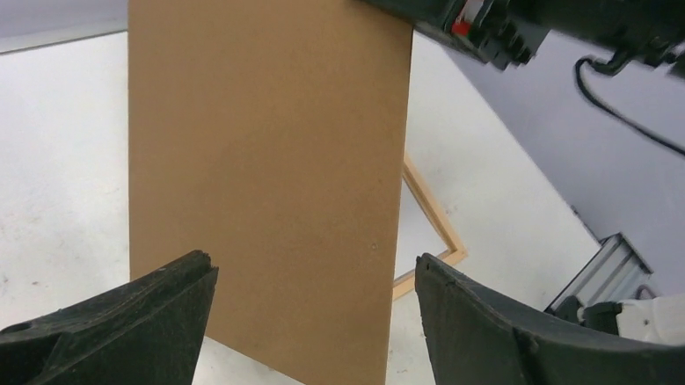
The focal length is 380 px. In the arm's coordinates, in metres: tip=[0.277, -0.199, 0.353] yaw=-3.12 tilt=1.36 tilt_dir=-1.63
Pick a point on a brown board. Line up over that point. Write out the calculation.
Brown board: pixel (268, 87)
Spot straight below the gripper: (239, 333)
Gap right in the picture ≈ -0.015 m, ignoring height (the point only appears right of the landing spot because of the viewpoint)
Gap up in the picture ≈ 0.144 m
Picture right, in the arm's axes = (cos(yaw), sin(yaw)) = (cos(-3.12), sin(-3.12)) = (-1.000, -0.022)
Picture up, in the arm's axes = (-sin(yaw), cos(yaw)) = (0.022, -1.000)
Move = gap right × picture right + gap up × picture up = -0.015 × (-1.000, -0.022) + 0.144 × (0.022, -1.000) = (0.018, -0.144) m
Goal = tip + move = (0.277, -0.199) + (0.018, -0.144) = (0.295, -0.343) m
Length of the move = √(0.018² + (-0.144)²) = 0.145 m
Already lined up (within 0.02 m)? 0.145 ≥ 0.02, so no
